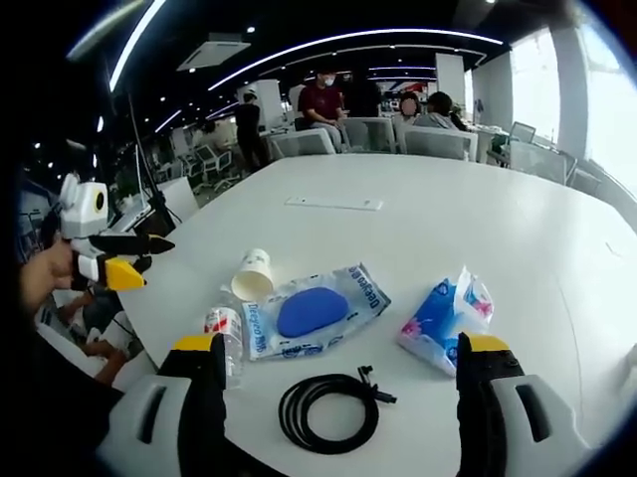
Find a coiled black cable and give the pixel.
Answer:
(320, 409)

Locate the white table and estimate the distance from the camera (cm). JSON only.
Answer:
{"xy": [478, 229], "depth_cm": 44.6}

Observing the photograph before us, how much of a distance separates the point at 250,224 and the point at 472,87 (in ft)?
17.936

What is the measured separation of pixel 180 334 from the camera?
0.994ft

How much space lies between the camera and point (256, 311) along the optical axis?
1.090ft

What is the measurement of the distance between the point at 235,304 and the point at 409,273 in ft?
1.102

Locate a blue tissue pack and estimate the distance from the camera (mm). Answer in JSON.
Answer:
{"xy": [444, 316], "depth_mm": 246}

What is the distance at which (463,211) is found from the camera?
520 millimetres

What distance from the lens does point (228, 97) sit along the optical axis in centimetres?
398.0

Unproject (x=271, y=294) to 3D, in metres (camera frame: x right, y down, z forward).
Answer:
(-0.117, 0.095, 0.361)

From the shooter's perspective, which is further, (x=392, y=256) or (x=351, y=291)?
(x=392, y=256)

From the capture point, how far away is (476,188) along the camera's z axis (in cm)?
63.6

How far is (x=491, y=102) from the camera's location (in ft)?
9.305

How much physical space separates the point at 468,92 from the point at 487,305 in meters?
5.308

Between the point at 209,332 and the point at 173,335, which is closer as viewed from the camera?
the point at 209,332

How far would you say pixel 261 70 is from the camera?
3.618 m

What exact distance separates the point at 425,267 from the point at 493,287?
0.145 meters

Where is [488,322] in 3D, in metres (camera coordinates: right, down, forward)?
(0.236, 0.124, 0.245)

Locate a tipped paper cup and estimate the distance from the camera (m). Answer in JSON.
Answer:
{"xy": [252, 273], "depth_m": 0.343}

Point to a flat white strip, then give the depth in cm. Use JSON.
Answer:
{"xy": [333, 203], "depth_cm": 64.1}

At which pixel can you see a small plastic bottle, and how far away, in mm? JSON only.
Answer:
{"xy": [232, 323], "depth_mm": 281}

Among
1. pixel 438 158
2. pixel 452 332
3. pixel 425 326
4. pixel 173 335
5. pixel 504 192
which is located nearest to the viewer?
pixel 452 332

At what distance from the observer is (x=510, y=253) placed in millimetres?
359
